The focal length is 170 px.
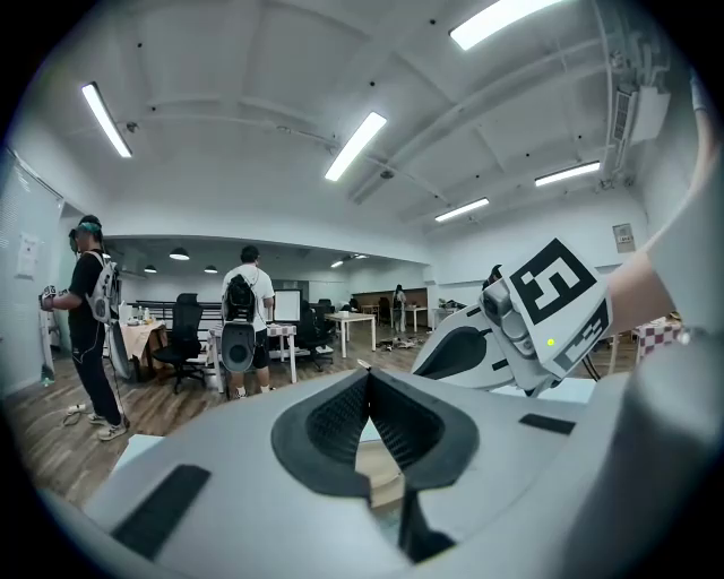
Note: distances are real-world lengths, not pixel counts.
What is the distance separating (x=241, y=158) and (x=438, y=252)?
5.383m

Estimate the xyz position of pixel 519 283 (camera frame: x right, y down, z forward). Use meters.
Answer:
(0.122, -0.002, 0.106)

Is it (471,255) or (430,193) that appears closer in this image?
(430,193)

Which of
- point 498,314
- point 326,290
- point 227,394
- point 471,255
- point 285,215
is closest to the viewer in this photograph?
point 498,314

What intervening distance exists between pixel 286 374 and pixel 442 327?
8.483ft

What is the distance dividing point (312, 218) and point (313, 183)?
816 mm

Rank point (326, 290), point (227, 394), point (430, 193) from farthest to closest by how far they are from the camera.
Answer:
point (326, 290) > point (430, 193) > point (227, 394)

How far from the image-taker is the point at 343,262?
5626 mm

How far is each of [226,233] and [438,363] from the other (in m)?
3.349

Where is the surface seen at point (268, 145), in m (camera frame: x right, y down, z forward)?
(-1.590, -2.370, 2.153)

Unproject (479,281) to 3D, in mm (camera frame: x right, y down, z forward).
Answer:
(3022, -139, 3974)

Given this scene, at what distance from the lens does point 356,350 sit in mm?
3283

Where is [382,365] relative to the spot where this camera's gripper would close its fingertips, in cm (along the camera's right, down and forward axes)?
(29.3, 118.8, 239.4)

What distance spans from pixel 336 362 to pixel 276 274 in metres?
3.656

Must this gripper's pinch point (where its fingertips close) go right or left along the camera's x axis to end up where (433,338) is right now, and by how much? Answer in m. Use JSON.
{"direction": "right", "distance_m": 0.070}

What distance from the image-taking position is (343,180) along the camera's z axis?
3.189 metres

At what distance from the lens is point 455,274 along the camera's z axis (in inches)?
177.34

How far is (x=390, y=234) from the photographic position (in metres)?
4.290

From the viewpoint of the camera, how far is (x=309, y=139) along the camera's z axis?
217.5 cm

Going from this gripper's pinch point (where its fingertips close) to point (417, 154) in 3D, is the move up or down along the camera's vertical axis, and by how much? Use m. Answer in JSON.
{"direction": "up", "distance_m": 2.148}

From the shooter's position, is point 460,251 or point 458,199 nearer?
point 458,199

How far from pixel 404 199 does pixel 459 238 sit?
1966 mm

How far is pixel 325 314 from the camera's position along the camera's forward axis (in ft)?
12.065

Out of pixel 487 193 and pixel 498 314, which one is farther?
pixel 487 193

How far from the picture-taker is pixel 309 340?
255.7 centimetres

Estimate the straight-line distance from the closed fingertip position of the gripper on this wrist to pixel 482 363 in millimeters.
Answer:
95

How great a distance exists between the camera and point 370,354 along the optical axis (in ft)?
9.902
